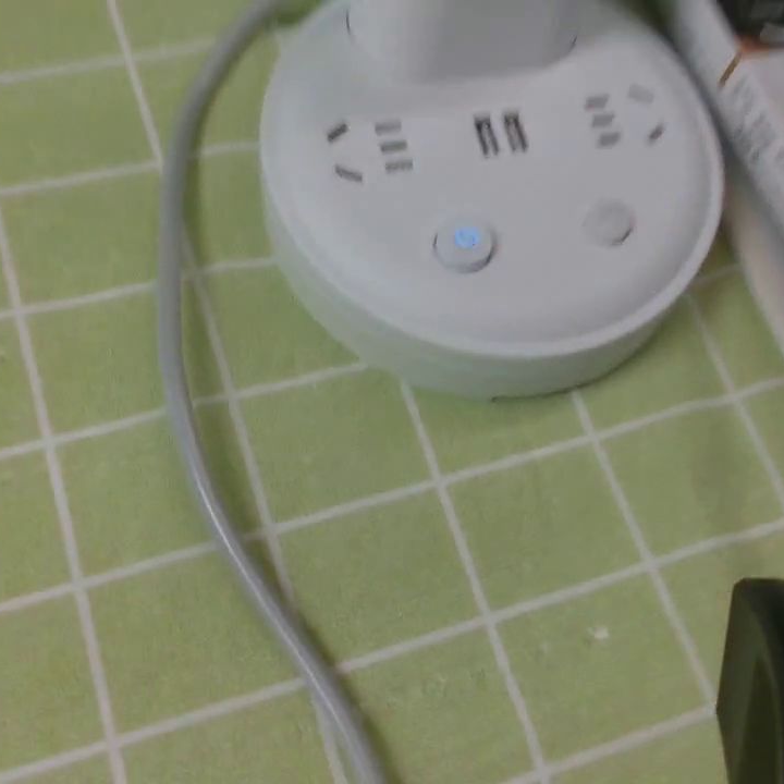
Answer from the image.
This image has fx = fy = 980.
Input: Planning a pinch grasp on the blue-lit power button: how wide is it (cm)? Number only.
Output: 1.6
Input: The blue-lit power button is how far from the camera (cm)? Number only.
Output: 26.0
